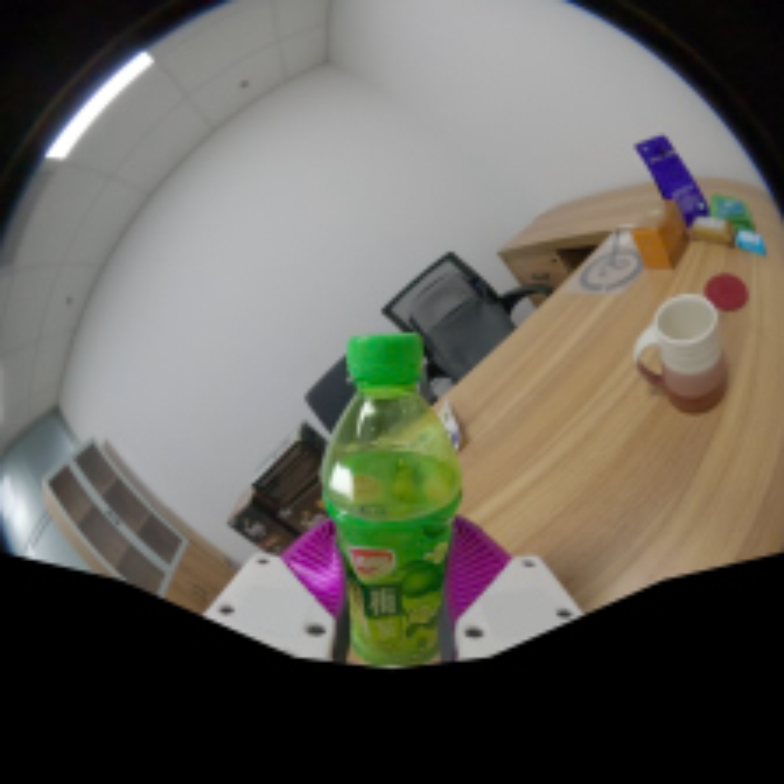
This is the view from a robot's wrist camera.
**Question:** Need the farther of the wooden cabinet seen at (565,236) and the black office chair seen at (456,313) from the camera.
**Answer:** the black office chair

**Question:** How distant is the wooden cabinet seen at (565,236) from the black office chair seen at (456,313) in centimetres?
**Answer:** about 49.8 cm

